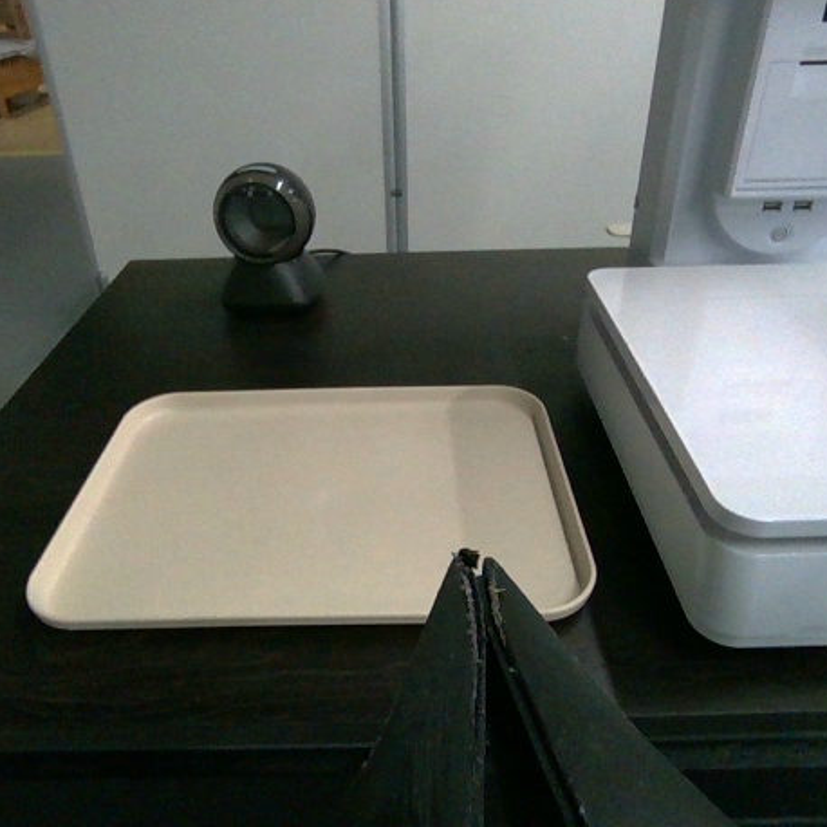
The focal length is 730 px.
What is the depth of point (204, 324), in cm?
67.4
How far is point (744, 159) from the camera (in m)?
0.53
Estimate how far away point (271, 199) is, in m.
0.65
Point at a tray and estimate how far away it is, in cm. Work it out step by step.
Location: (320, 506)
Edge pixels: (68, 511), (573, 502)
Span in pixels = √((573 − 68)² + (511 − 502)²) = 505 px
Real span ≈ 30.1 cm
Distance = focal length × real span ÷ span in pixels = 730 × 30.1 ÷ 505 = 43.5 cm
